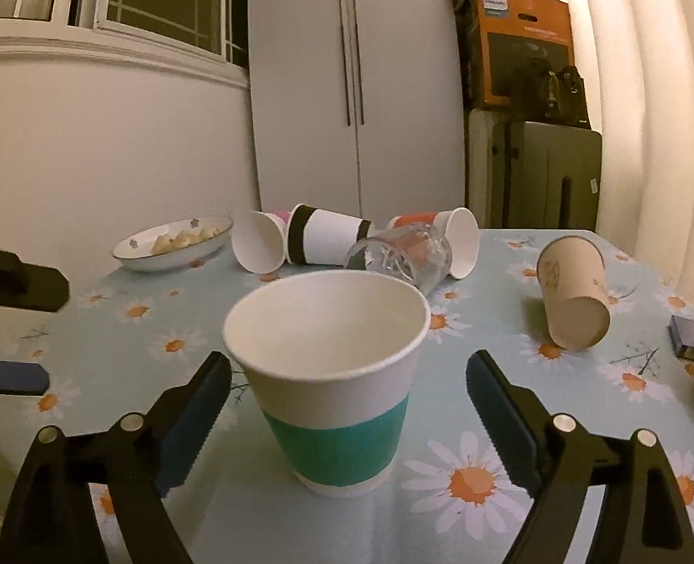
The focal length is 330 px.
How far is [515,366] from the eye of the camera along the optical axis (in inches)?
8.13

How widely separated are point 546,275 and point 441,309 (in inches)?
3.91

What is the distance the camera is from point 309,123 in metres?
1.417

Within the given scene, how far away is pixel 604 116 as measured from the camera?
77.5 centimetres

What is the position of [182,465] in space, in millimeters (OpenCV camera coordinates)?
(-44, 50, 71)

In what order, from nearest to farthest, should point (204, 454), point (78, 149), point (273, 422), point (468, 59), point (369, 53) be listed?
point (273, 422) → point (204, 454) → point (78, 149) → point (468, 59) → point (369, 53)

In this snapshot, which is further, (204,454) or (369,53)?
(369,53)

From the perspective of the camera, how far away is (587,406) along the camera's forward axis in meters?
0.158

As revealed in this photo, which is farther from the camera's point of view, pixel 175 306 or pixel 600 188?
pixel 600 188

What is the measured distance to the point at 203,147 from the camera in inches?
43.60

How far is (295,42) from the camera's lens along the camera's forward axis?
125.1 cm

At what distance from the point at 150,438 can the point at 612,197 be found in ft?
4.186

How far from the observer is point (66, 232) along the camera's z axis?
0.533 meters

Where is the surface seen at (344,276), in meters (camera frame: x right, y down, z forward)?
(-0.001, -0.003, 0.143)

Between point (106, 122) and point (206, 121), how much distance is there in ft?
1.774

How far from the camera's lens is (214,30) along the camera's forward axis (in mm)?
1052

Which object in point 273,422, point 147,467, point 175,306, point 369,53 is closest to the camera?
point 147,467

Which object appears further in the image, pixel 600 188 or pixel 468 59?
pixel 468 59

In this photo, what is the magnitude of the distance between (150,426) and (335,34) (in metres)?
1.644

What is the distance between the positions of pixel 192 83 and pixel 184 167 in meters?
0.332

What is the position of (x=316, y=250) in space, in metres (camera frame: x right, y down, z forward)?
(-0.035, -0.036, 0.370)

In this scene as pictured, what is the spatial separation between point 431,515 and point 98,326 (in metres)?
0.352

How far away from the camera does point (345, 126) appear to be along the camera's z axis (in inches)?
55.37
